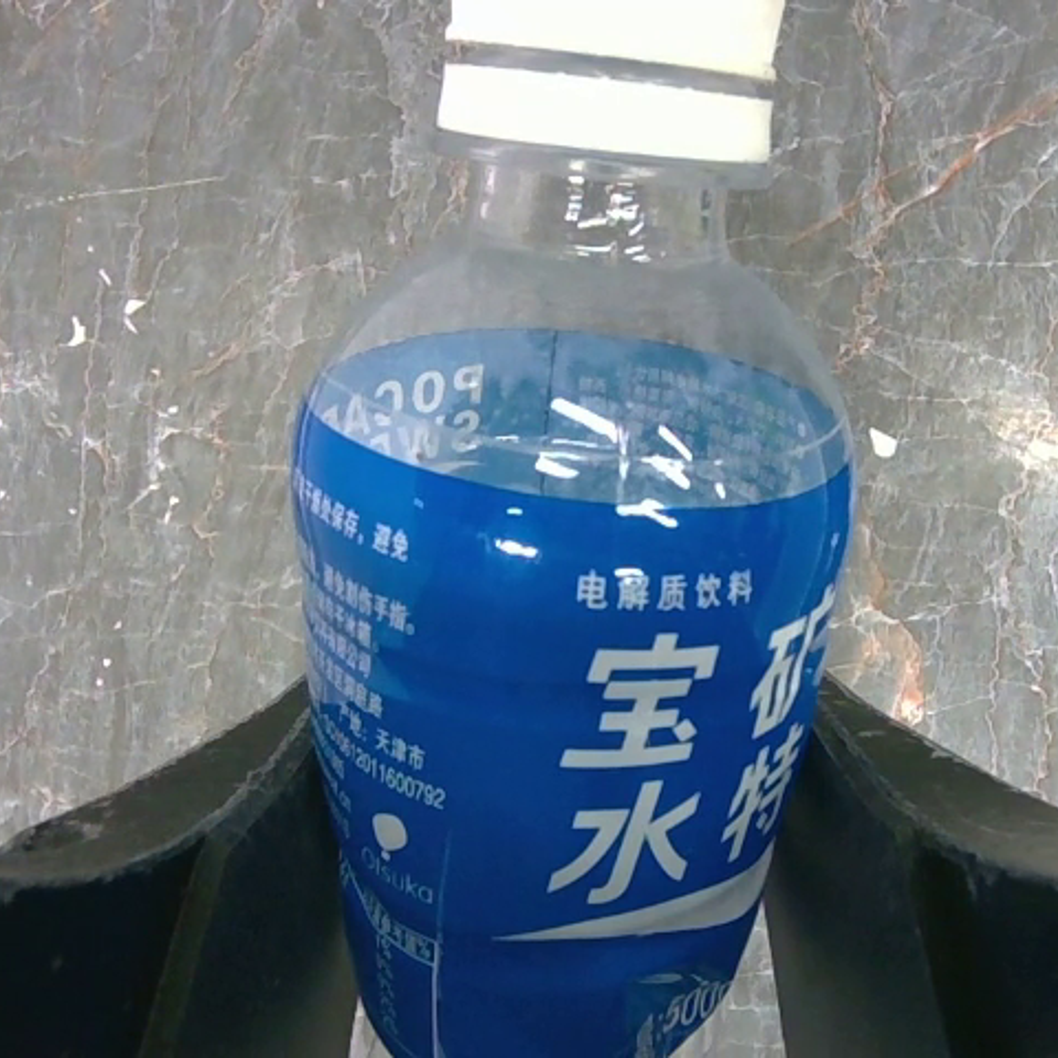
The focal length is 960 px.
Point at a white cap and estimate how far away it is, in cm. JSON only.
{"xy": [587, 111], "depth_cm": 8.0}
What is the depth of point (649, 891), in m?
0.087
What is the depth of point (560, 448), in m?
0.076
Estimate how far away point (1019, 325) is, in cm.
25.4
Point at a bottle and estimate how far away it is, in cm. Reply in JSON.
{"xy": [574, 441], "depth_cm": 7.6}
